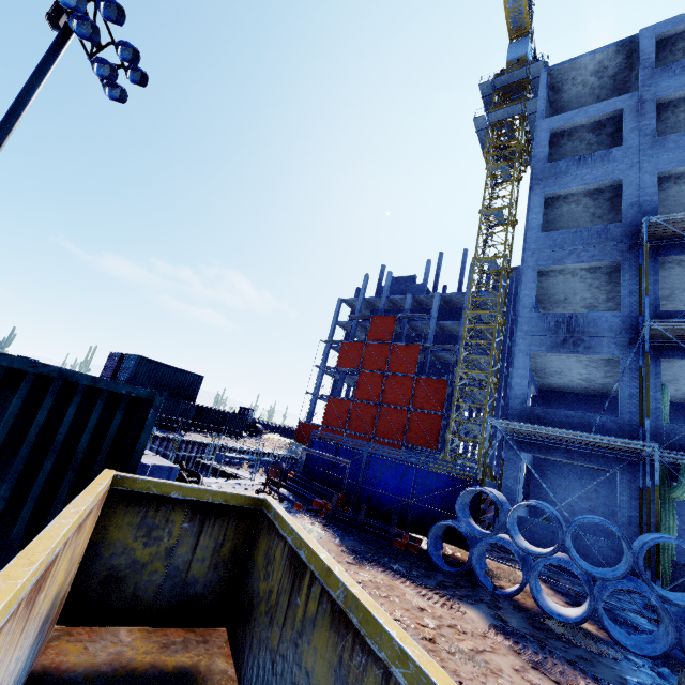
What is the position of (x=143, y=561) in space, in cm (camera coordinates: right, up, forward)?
(-213, -235, 368)

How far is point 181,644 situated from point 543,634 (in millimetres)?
7058

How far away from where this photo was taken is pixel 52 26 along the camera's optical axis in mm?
8625

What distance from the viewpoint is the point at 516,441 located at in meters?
13.2

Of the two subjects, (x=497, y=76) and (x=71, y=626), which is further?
(x=497, y=76)

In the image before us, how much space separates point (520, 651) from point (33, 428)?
8137 millimetres

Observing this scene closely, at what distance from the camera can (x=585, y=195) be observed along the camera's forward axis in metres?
16.4

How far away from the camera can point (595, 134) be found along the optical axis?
17.5 m

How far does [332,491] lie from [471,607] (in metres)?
6.46

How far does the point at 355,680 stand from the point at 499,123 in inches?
1647

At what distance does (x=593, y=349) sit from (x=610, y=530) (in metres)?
10.4

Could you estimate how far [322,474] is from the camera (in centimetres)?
1453

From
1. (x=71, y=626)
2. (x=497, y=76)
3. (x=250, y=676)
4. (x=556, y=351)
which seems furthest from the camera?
(x=497, y=76)

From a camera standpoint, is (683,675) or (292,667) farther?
(683,675)

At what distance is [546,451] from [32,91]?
18.4 m

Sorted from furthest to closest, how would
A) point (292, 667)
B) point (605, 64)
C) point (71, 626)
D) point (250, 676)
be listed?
point (605, 64)
point (71, 626)
point (250, 676)
point (292, 667)

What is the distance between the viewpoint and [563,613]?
25.4 ft

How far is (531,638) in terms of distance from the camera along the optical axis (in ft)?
20.8

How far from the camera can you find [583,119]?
16516mm

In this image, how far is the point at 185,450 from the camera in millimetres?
25359

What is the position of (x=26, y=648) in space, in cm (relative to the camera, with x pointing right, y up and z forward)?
(-197, -190, 213)

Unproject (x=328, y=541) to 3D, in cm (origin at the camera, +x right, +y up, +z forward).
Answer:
(-39, -534, 921)

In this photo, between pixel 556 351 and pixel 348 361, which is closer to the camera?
pixel 556 351
